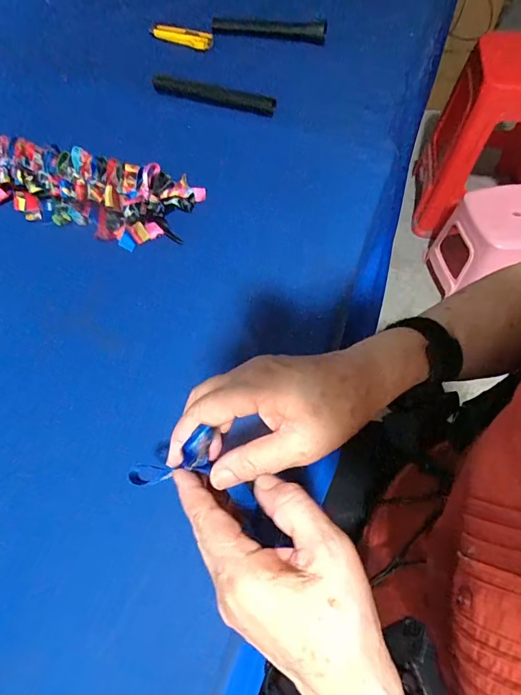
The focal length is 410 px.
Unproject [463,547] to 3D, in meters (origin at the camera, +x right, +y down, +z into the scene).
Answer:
(0.123, 0.121, 0.247)

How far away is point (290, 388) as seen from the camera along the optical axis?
0.26m

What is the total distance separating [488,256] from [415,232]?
37.2cm

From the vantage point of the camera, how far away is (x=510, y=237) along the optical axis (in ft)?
3.67

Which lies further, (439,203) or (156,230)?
(439,203)

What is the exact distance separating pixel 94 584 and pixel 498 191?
1.33m

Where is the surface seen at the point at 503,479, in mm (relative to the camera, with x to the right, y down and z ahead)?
(140, 76, 236)

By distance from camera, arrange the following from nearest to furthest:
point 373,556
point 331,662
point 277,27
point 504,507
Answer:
point 331,662 < point 504,507 < point 373,556 < point 277,27

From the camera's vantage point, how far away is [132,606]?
44.9 centimetres

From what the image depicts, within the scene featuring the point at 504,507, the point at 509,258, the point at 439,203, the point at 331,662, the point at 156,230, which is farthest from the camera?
the point at 439,203

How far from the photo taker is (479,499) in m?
0.25

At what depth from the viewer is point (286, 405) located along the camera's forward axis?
0.855ft

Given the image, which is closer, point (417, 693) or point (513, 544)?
point (513, 544)

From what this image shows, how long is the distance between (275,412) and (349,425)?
0.157 ft

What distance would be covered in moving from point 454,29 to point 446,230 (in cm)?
103.2

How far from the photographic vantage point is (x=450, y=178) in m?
1.68

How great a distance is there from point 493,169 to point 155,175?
1.62m

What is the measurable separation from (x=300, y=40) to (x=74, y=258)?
64.8 centimetres

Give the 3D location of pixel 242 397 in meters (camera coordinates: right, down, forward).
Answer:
(-0.012, 0.032, 0.263)

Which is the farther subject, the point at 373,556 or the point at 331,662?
the point at 373,556

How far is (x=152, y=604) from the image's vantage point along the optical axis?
456 millimetres

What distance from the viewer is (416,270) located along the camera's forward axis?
56.38 inches

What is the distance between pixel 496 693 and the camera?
0.638 feet
